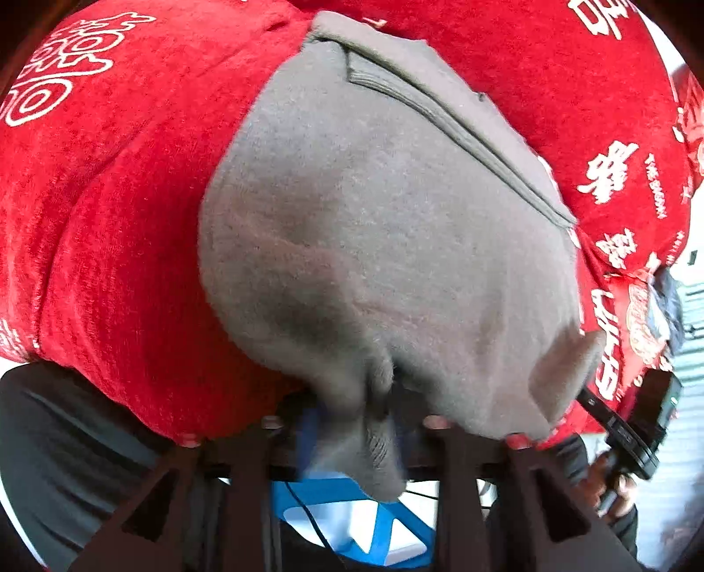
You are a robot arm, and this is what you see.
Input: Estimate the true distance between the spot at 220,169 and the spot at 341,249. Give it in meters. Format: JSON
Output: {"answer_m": 0.077}
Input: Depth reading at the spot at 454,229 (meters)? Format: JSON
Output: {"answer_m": 0.179}
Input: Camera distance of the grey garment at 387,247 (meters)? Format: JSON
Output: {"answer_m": 0.147}
